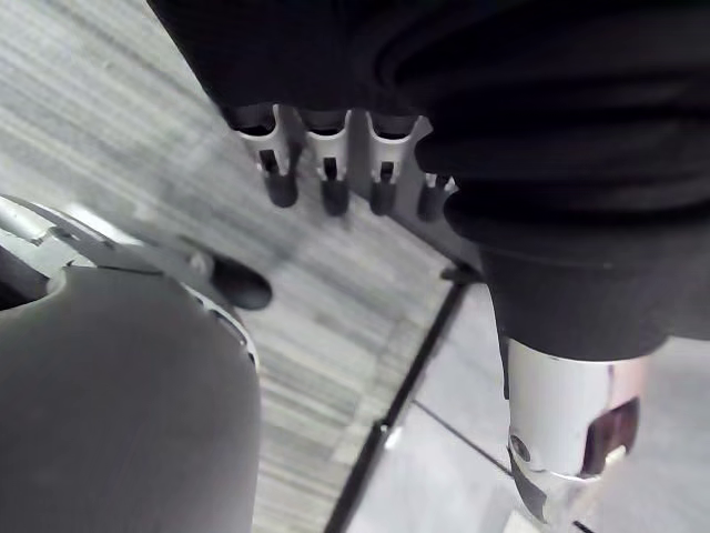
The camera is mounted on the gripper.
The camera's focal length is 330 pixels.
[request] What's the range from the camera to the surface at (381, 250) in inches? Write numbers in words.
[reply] Twenty-five inches
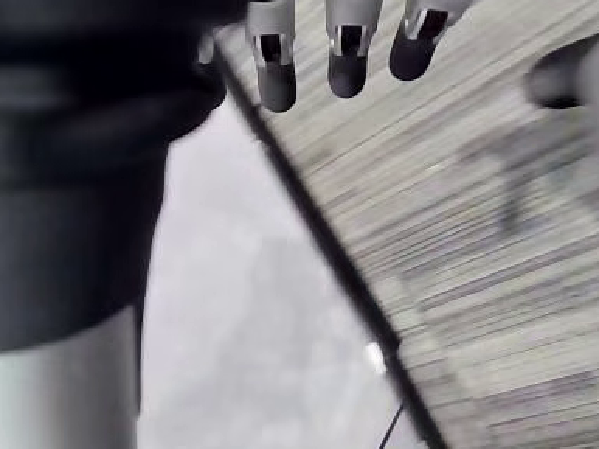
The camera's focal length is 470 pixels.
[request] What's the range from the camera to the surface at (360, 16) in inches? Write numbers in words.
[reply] Six inches
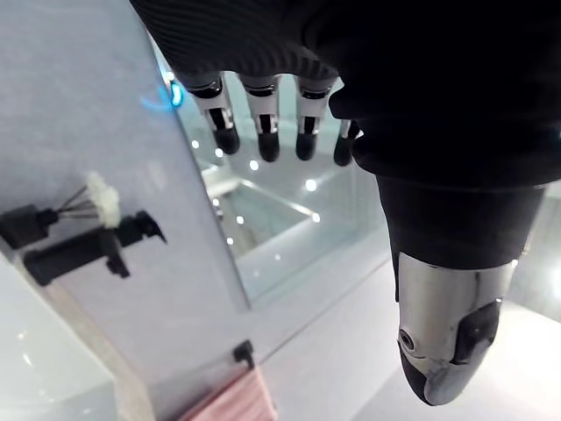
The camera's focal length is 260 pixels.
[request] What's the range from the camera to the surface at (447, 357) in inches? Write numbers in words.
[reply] Three inches
